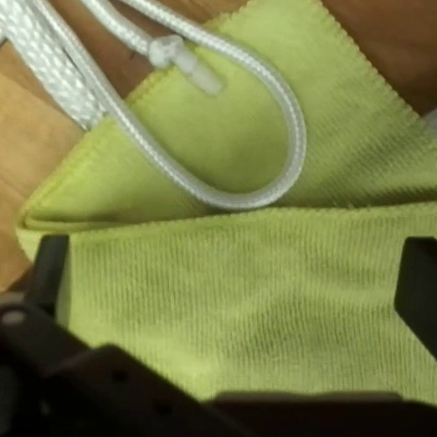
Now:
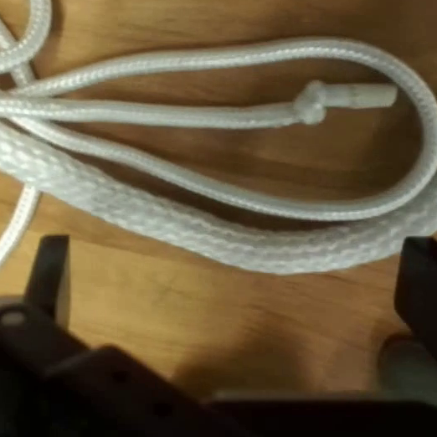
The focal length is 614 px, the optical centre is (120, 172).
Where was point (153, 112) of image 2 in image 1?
out of view
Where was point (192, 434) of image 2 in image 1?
on the gripper
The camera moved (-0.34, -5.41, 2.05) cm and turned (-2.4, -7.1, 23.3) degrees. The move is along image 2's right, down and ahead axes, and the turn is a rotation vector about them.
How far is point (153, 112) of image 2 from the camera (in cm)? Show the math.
Match in image 1: out of view, so can't triangulate
Depth by eye ~ 19.0 cm
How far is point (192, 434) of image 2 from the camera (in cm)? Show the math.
Match in image 1: it moves with the camera, so can't triangulate
Depth by eye ~ 7.8 cm
